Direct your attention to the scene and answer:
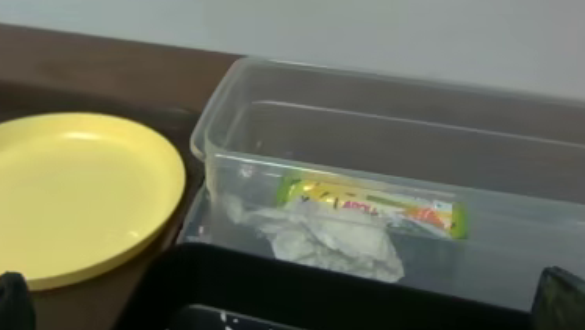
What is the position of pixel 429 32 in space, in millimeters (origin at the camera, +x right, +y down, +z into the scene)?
(154, -150, 569)

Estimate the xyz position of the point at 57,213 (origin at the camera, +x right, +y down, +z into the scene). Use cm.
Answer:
(-16.3, 3.3, 34.7)

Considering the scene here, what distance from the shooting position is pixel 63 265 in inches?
12.17

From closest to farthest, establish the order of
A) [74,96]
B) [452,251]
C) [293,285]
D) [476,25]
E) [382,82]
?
[293,285], [452,251], [382,82], [74,96], [476,25]

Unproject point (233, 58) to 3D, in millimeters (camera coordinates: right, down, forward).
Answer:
(-71, -128, 602)

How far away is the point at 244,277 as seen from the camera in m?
0.289

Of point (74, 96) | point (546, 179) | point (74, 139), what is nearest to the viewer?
point (546, 179)

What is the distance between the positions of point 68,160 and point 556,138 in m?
0.366

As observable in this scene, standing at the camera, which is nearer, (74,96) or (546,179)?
(546,179)

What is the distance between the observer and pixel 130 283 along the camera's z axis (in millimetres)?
307

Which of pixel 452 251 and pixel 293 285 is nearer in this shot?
pixel 293 285

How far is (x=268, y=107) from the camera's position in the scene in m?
0.363

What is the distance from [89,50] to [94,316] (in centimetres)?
39.4

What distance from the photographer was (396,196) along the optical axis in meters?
0.342

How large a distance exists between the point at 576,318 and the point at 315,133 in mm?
301

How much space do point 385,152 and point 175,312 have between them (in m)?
0.188

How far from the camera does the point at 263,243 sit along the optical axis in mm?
317

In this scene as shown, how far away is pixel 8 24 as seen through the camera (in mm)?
630

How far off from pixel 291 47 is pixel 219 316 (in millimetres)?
382

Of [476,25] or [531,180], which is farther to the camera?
[476,25]

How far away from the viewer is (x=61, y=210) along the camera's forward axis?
35.1 centimetres

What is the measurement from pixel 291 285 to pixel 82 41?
465 millimetres

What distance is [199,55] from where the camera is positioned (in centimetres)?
60.2
